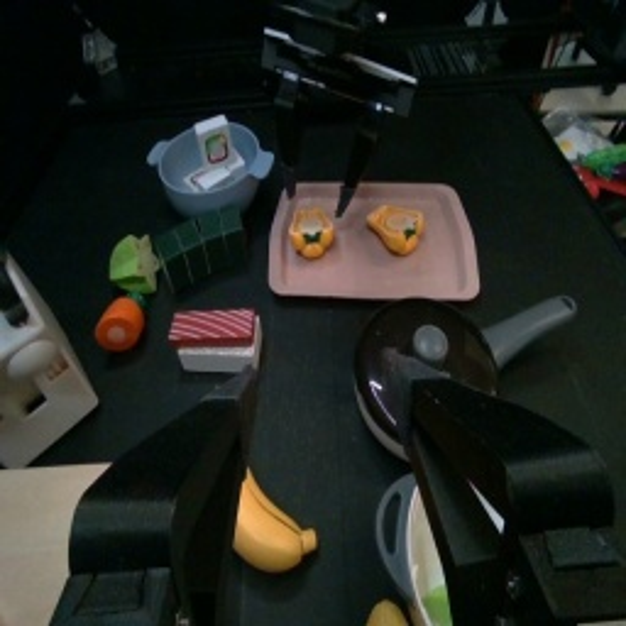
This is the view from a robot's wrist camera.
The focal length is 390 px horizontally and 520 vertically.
Relative to the banana seen at <270, 526>, the tray seen at <355, 275> is further back by 0.166 metres.
As far as I can tell, the spot at <573, 250> is 0.440 metres from the camera.
The distance between the lens and the blue bowl seen at <211, 167> is 0.490 metres.
In this image, the depth of the spot at <206, 152> is roughly 0.478 metres.
Measured from the camera, the spot at <167, 392> is 0.361 metres away.
The real-world distance between the banana seen at <270, 526> and the spot at <284, 546> is approximately 0.014 metres.
